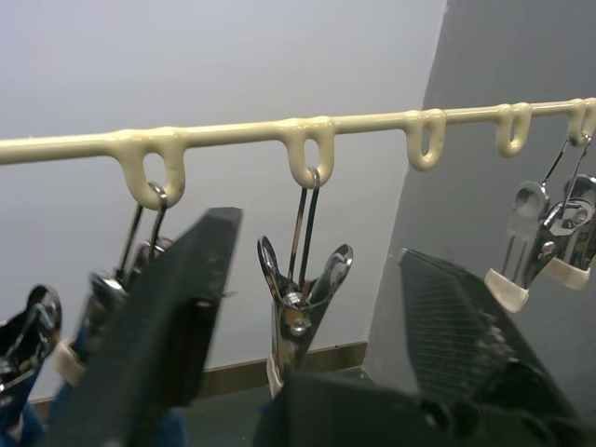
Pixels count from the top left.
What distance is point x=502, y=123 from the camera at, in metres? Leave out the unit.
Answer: 0.149
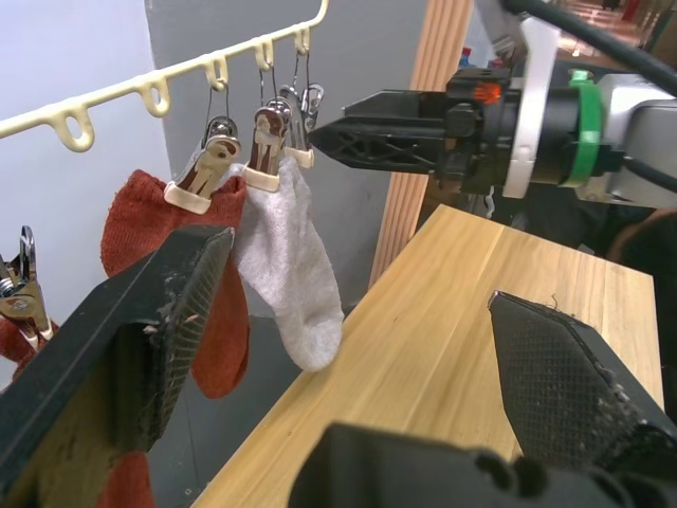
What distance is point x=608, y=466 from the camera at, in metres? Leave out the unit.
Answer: 0.065
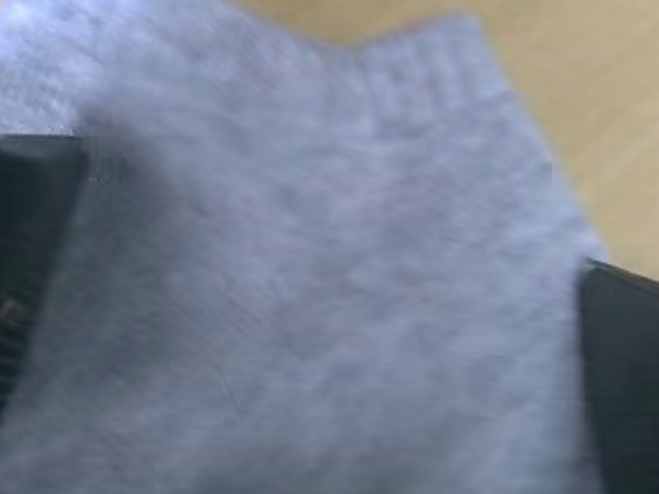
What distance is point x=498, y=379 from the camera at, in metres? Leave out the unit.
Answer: 0.103
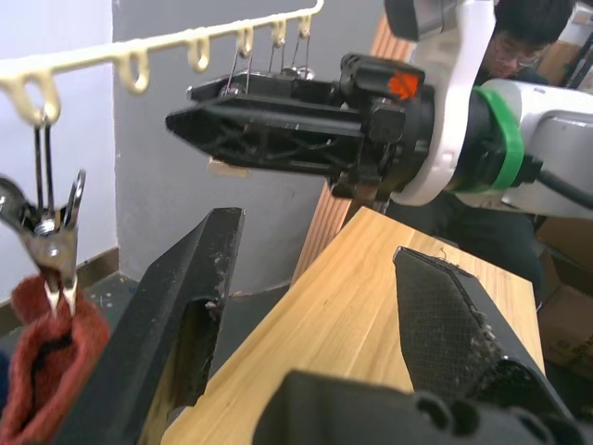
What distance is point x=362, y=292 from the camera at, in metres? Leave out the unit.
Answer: 0.396
